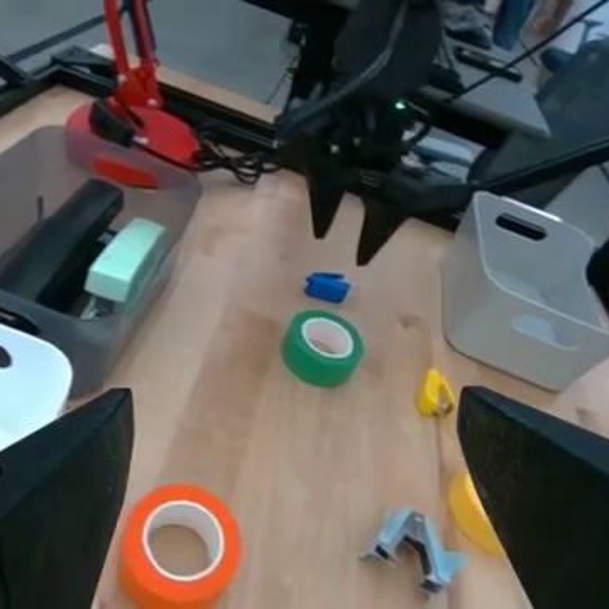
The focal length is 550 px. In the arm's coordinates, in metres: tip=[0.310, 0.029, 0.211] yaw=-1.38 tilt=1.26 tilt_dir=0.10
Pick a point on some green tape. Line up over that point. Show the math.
Green tape: pixel (323, 340)
Spot straight below the gripper: below the picture
Gap right in the picture: about 0.108 m
Gap up in the picture: about 0.252 m
Picture right, in the arm's axes = (cos(yaw), sin(yaw)) = (cos(-1.38), sin(-1.38)) = (0.190, -0.982)
Picture up, in the arm's axes = (-sin(yaw), cos(yaw)) = (0.982, 0.190)
Move = gap right * picture right + gap up * picture up = 0.108 * (0.190, -0.982) + 0.252 * (0.982, 0.190) = (0.268, -0.058) m
New position = tip + move = (0.310, 0.029) + (0.268, -0.058) = (0.578, -0.029) m
Distance to move = sqrt(0.268^2 + (-0.058)^2) = 0.274 m
Lined up before the move (within 0.02 m)? 0.274 >= 0.02, so no
